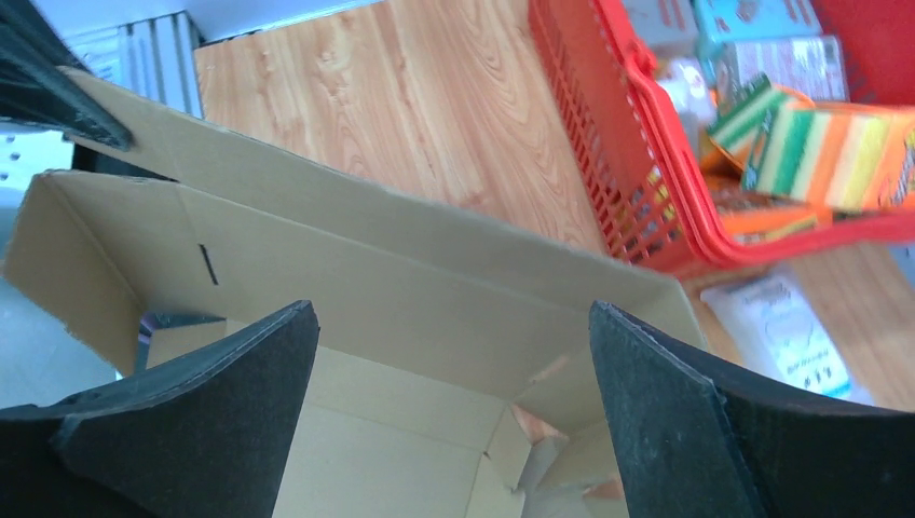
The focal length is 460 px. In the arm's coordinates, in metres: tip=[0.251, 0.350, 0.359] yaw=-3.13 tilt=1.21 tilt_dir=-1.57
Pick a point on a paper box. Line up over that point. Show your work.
Paper box: pixel (452, 297)
Going straight down, the gripper lands at: (444, 384)
Offset right in the image ≈ 0.007 m
Offset up in the image ≈ 0.042 m
Image right, in the arm's axes = (cos(yaw), sin(yaw)) = (cos(-3.13), sin(-3.13)) = (-1.000, -0.012)
Image up, in the arm's axes = (-sin(yaw), cos(yaw)) = (0.012, -1.000)
Move = offset right * image right + offset up * image up = 0.007 * (-1.000, -0.012) + 0.042 * (0.012, -1.000) = (-0.006, -0.042) m
New position = tip + move = (0.251, 0.350) + (-0.006, -0.042) = (0.245, 0.308) m
Distance to move = sqrt((-0.006)^2 + (-0.042)^2) = 0.042 m
Already lined up (within 0.02 m)? 0.042 >= 0.02, so no
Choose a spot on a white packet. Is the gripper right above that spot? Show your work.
White packet: pixel (764, 312)
Going straight down, the gripper lands at: (444, 384)
Offset right in the image ≈ 0.314 m
Offset up in the image ≈ 0.064 m
Image right, in the arm's axes = (cos(yaw), sin(yaw)) = (cos(-3.13), sin(-3.13)) = (-1.000, -0.012)
Image up, in the arm's axes = (-sin(yaw), cos(yaw)) = (0.012, -1.000)
Move = offset right * image right + offset up * image up = 0.314 * (-1.000, -0.012) + 0.064 * (0.012, -1.000) = (-0.313, -0.068) m
New position = tip + move = (0.251, 0.350) + (-0.313, -0.068) = (-0.062, 0.282) m
Distance to move = sqrt((-0.313)^2 + (-0.068)^2) = 0.320 m
Lined up (within 0.02 m)? 0.320 >= 0.02, so no
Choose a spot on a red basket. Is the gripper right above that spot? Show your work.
Red basket: pixel (661, 229)
Going straight down, the gripper lands at: (444, 384)
Offset right in the image ≈ 0.163 m
Offset up in the image ≈ 0.100 m
Image right, in the arm's axes = (cos(yaw), sin(yaw)) = (cos(-3.13), sin(-3.13)) = (-1.000, -0.012)
Image up, in the arm's axes = (-sin(yaw), cos(yaw)) = (0.012, -1.000)
Move = offset right * image right + offset up * image up = 0.163 * (-1.000, -0.012) + 0.100 * (0.012, -1.000) = (-0.162, -0.102) m
New position = tip + move = (0.251, 0.350) + (-0.162, -0.102) = (0.089, 0.248) m
Distance to move = sqrt((-0.162)^2 + (-0.102)^2) = 0.191 m
Lined up (within 0.02 m)? 0.191 >= 0.02, so no
